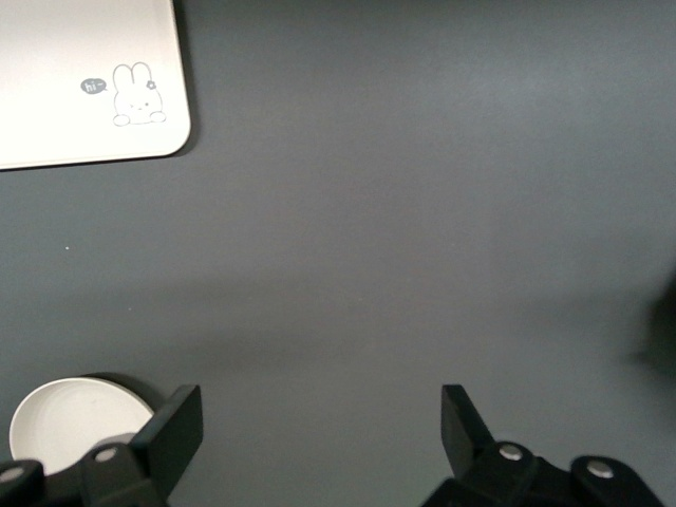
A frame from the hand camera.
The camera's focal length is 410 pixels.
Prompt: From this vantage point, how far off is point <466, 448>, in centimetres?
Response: 11.6 centimeters

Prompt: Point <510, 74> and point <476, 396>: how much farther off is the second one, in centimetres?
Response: 8.5 centimeters

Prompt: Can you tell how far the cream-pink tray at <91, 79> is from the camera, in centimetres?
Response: 43.8 centimeters

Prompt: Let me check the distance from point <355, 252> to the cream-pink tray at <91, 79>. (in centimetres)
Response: 34.5 centimeters

